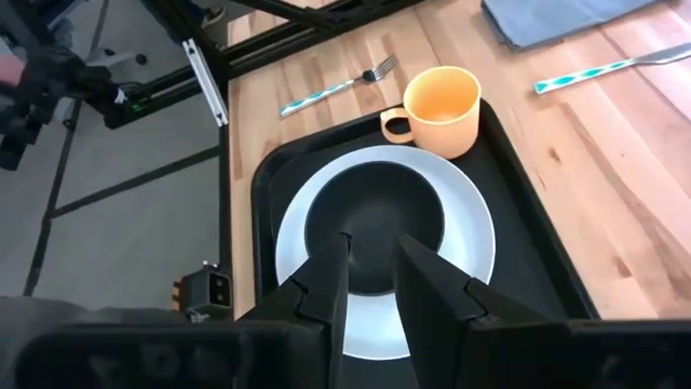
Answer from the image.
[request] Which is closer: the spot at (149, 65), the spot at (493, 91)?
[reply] the spot at (493, 91)
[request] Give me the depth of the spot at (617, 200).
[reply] about 0.380 m
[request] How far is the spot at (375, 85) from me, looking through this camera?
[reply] about 0.565 m
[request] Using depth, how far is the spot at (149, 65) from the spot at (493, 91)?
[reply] about 2.537 m
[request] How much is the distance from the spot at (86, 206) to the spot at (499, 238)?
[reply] about 2.224 m
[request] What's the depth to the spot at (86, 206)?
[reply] about 1.937 m
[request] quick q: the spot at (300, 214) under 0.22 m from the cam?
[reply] no
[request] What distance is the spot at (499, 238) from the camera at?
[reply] about 0.398 m
